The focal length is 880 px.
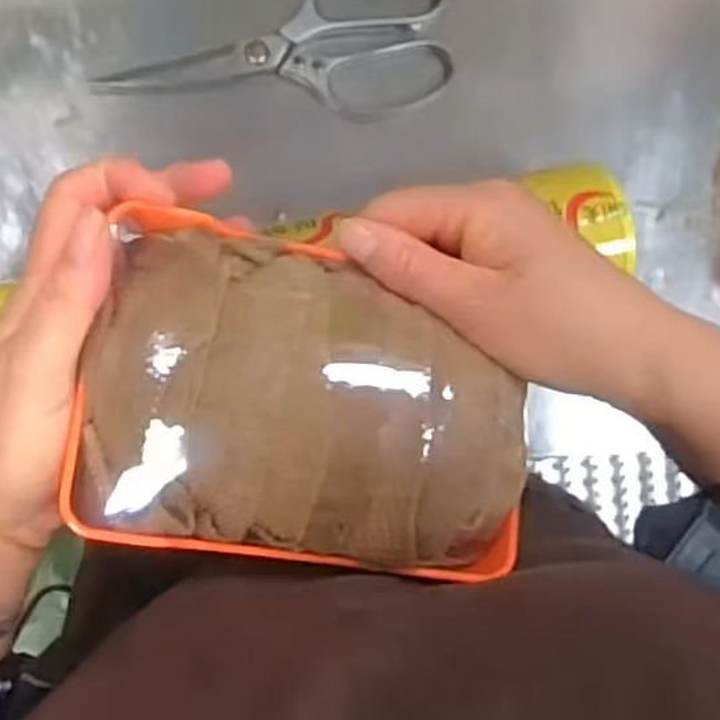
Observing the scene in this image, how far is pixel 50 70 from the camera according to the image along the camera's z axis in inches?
20.40

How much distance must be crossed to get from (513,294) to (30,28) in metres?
0.37

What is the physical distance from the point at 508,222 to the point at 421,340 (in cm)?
5.3

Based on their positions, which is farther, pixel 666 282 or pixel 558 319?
pixel 666 282

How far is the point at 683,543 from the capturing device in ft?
1.06

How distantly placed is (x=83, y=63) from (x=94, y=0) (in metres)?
0.04

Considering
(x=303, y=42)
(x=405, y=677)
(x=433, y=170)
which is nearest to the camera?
(x=405, y=677)

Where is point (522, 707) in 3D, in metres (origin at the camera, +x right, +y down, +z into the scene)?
(0.044, 0.096, 0.248)

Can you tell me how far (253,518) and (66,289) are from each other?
9.9cm

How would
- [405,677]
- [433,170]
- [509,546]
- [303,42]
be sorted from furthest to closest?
[433,170], [303,42], [509,546], [405,677]

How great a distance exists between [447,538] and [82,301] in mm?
152

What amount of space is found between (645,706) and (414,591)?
84mm

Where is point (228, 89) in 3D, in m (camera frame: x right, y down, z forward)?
(-0.082, -0.168, 0.540)

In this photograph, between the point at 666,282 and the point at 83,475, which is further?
the point at 666,282

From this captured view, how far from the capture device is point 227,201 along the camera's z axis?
564mm

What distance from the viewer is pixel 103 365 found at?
0.28m

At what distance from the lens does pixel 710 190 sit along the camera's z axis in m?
0.61

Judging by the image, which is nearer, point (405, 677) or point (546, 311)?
point (405, 677)

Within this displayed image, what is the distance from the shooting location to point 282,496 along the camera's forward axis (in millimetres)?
293

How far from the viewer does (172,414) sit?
0.28 m

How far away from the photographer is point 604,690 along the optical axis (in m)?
0.25

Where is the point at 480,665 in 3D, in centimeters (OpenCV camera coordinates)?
(3.5, 9.0, 26.2)

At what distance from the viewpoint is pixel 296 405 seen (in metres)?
0.29
